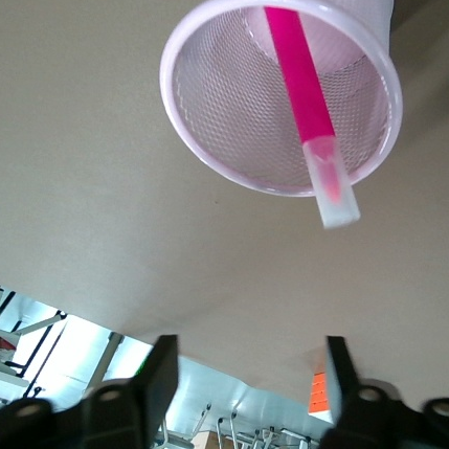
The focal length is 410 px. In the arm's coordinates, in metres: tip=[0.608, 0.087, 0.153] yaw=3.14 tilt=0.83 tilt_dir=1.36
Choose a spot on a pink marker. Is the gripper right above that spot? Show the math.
Pink marker: at (300, 72)
Where the gripper would land: (312, 110)
Gap right in the image ≈ 0.003 m
Gap up in the image ≈ 0.074 m
Image right, in the arm's axes = (cos(yaw), sin(yaw)) = (cos(3.14), sin(3.14)) = (-1.000, 0.002)
Image up, in the arm's axes = (-sin(yaw), cos(yaw)) = (-0.002, -1.000)
Move = gap right × image right + gap up × image up = 0.003 × (-1.000, 0.002) + 0.074 × (-0.002, -1.000) = (-0.003, -0.074) m
Target = tip + move = (0.608, 0.087) + (-0.003, -0.074) = (0.605, 0.013) m
Length of the move = √((-0.003)² + (-0.074)²) = 0.074 m
Lined up (within 0.02 m)? 0.074 ≥ 0.02, so no
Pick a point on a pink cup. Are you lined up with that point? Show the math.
Pink cup: at (222, 104)
Where the gripper would land: (312, 110)
Gap right in the image ≈ -0.034 m
Gap up in the image ≈ 0.050 m
Image right, in the arm's axes = (cos(yaw), sin(yaw)) = (cos(3.14), sin(3.14)) = (-1.000, 0.002)
Image up, in the arm's axes = (-sin(yaw), cos(yaw)) = (-0.002, -1.000)
Move = gap right × image right + gap up × image up = -0.034 × (-1.000, 0.002) + 0.050 × (-0.002, -1.000) = (0.034, -0.050) m
Target = tip + move = (0.608, 0.087) + (0.034, -0.050) = (0.642, 0.037) m
Length of the move = √(0.034² + (-0.050)²) = 0.060 m
Lined up (within 0.02 m)? 0.060 ≥ 0.02, so no
